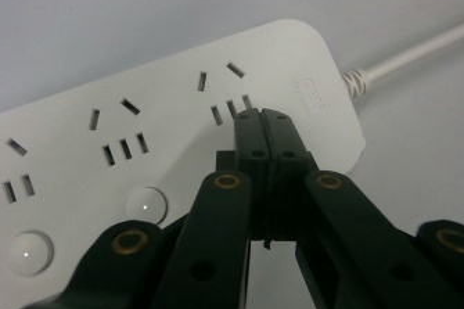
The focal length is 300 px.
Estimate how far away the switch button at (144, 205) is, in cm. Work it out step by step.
Actual size ~ 1.5 cm
Edges: (125, 205), (166, 205)
Size in the image = 166 - 125 = 41 px
Distance from the camera = focal length * actual size / size in the image = 300 * 1.5 / 41 = 11.0 cm
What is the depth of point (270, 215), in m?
0.084
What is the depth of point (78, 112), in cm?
11.0
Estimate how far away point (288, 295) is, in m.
0.140
